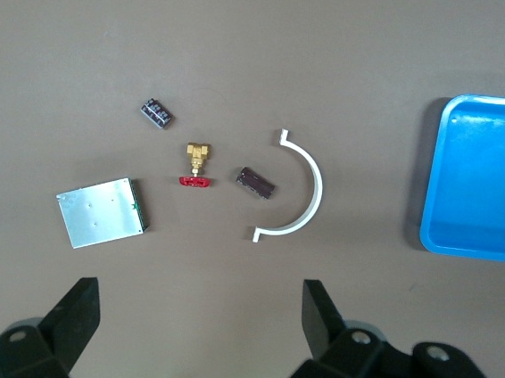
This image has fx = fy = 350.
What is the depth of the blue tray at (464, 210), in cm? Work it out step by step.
Physical span ≈ 26.3 cm
Edge pixels: (462, 95), (462, 256)
Apparent span = 256 - 95 = 161 px
Depth = focal length × physical span / apparent span = 350 × 26.3 / 161 = 57.2 cm
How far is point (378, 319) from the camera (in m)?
0.624
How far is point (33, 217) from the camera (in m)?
0.630
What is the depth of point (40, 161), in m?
0.616
